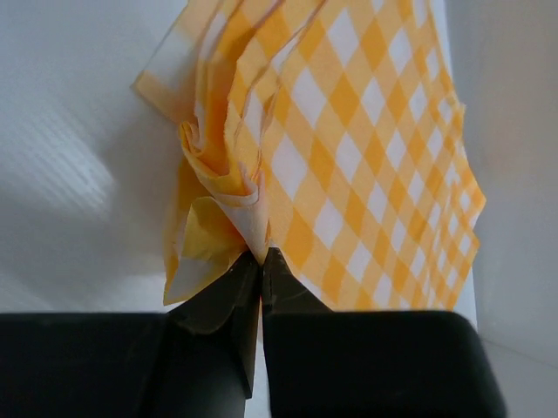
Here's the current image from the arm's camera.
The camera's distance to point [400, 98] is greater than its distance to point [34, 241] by 15cm.
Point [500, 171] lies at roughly 46cm from the camera.
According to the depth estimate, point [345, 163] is 23cm from the camera.
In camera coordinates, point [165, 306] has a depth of 17cm.
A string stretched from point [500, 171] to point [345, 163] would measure 34cm.
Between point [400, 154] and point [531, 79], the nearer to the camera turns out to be point [400, 154].
